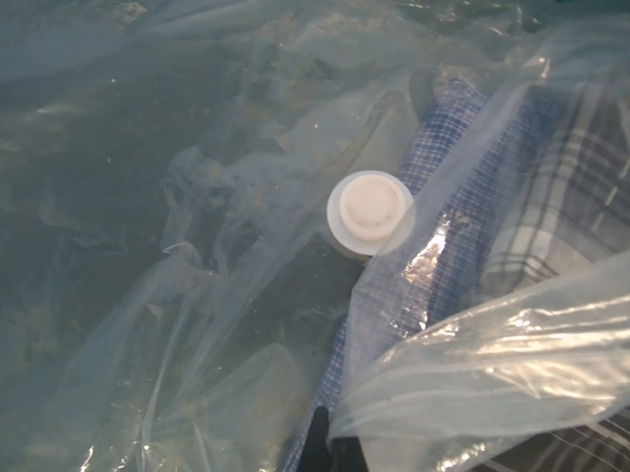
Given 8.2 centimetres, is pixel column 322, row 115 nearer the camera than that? No
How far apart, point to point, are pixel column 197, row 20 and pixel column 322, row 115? 113 millimetres
